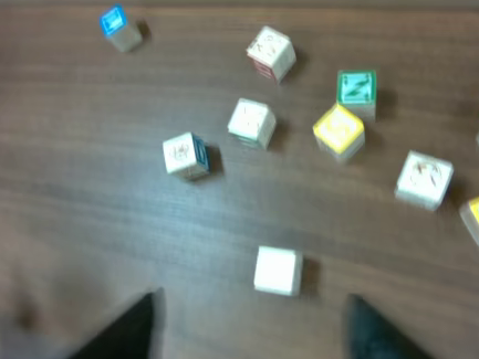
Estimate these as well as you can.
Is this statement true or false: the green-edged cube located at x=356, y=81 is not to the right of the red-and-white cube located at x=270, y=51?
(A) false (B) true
A
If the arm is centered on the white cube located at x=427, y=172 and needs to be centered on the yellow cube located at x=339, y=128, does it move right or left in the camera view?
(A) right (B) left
B
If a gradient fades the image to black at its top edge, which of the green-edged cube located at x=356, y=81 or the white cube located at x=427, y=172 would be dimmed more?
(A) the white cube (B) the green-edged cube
B
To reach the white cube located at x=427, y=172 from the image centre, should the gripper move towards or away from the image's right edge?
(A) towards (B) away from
A
